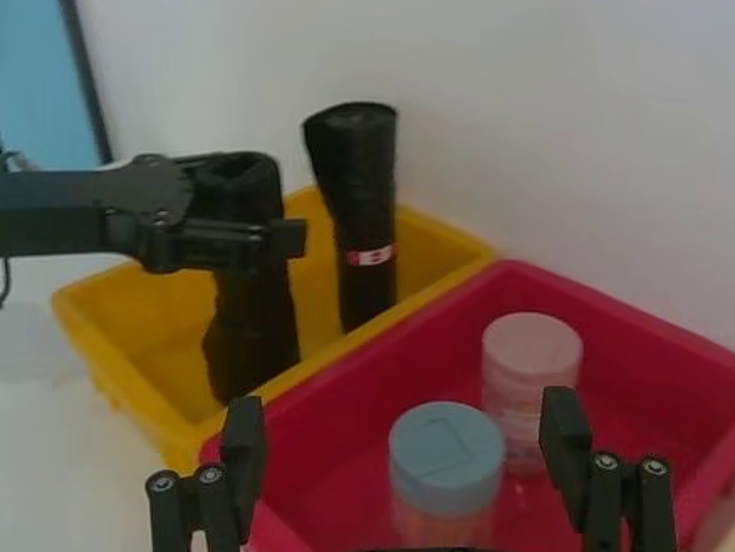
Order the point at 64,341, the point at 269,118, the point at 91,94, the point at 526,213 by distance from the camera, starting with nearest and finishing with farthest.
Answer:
1. the point at 526,213
2. the point at 64,341
3. the point at 269,118
4. the point at 91,94

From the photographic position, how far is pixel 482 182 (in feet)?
1.433

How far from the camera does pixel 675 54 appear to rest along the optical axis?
31.4 cm

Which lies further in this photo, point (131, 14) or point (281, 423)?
point (131, 14)

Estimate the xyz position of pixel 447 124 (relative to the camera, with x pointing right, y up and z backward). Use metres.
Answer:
(0.053, 0.101, -0.439)

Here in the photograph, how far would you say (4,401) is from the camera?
43.3cm

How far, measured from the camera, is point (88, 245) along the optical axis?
1.003 ft

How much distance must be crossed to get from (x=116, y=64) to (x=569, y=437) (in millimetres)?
768

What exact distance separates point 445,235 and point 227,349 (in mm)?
169

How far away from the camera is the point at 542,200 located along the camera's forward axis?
0.407m

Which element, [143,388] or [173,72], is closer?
[143,388]

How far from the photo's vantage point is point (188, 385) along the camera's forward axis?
0.439 m

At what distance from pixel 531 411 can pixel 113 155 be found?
759 millimetres

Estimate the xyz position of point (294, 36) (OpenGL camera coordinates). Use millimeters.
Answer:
(-57, 189, -516)

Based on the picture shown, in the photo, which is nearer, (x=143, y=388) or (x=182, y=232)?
(x=182, y=232)

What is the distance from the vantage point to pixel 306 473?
1.155 feet

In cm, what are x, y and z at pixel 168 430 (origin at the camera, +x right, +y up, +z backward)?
(-9.5, -7.3, -31.6)

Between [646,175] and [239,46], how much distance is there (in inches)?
14.83

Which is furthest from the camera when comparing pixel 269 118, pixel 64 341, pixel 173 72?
pixel 173 72

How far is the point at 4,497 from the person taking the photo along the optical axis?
1.224ft

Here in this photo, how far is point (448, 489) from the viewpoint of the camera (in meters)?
0.265

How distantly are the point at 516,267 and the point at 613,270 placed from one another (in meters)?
0.060

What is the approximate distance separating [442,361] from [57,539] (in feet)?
0.764
